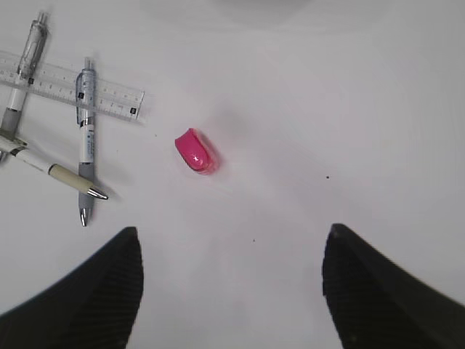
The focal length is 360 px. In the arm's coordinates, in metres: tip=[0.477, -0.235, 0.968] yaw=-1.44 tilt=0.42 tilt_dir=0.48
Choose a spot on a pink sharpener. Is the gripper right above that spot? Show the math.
Pink sharpener: pixel (194, 147)
Where the gripper would land: (258, 184)
Error right in the picture ≈ -0.048 m
Error up in the picture ≈ 0.032 m
Picture right, in the arm's axes = (cos(yaw), sin(yaw)) = (cos(-1.44), sin(-1.44)) = (0.130, -0.991)
Picture up, in the arm's axes = (-sin(yaw), cos(yaw)) = (0.991, 0.130)
Move = error right × picture right + error up × picture up = -0.048 × (0.130, -0.991) + 0.032 × (0.991, 0.130) = (0.025, 0.052) m
Goal = tip + move = (0.477, -0.235) + (0.025, 0.052) = (0.502, -0.183) m
Distance to move = √(0.025² + 0.052²) = 0.058 m
Lined up (within 0.02 m)? 0.058 ≥ 0.02, so no
